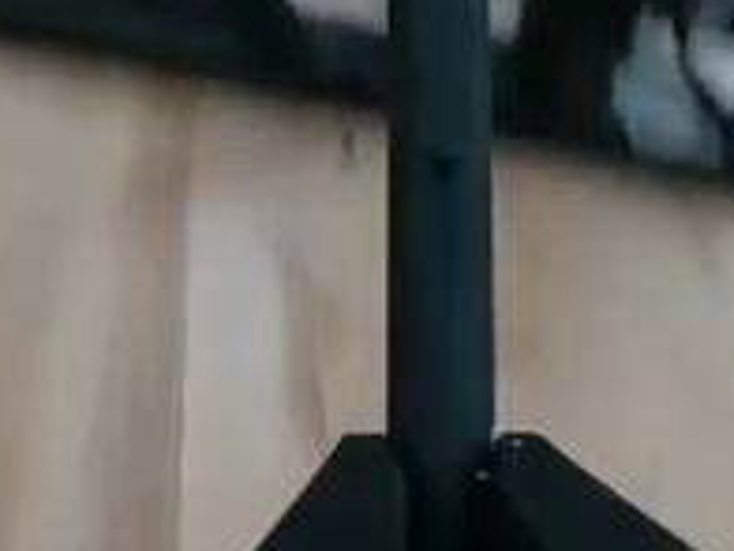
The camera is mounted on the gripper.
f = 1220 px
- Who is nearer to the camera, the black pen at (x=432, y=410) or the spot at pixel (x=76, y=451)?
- The black pen at (x=432, y=410) is nearer the lens.
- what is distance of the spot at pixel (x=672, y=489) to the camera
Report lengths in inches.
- Roughly 16.8 in.
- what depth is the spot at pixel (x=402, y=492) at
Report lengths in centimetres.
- The spot at pixel (x=402, y=492) sits about 9.2 cm away.
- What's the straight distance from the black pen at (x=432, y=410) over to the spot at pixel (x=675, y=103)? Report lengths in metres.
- Around 0.547 m, point to point.
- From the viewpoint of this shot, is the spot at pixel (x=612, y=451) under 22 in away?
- Yes.
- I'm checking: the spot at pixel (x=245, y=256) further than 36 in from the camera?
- No.
